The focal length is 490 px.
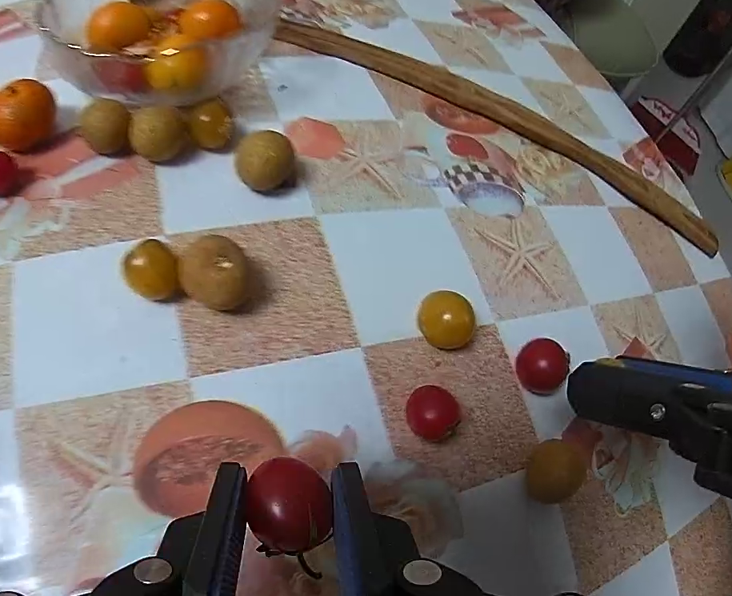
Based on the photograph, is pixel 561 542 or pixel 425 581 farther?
pixel 561 542

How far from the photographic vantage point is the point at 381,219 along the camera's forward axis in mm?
227

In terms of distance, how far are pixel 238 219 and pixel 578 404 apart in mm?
153

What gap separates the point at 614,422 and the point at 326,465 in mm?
100

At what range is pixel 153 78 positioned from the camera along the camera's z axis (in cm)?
19.4

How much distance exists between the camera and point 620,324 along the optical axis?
0.246 meters

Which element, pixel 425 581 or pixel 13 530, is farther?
pixel 13 530

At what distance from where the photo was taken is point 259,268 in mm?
196

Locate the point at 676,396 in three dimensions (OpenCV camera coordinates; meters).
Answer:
(0.088, 0.024, 0.117)

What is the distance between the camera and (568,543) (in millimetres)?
176

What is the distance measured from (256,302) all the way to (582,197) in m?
0.219

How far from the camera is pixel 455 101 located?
0.955 feet

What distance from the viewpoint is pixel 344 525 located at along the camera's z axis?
8.9 centimetres

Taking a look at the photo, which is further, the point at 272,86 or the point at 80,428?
the point at 272,86

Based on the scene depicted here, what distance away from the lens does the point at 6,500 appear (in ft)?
0.401

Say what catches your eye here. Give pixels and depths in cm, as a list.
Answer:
- long curved wooden stick (484, 106): 29.1 cm
- red cherry tomato (285, 509): 10.0 cm

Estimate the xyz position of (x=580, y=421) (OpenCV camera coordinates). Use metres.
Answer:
(0.100, 0.053, 0.207)

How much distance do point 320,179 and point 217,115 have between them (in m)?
0.057
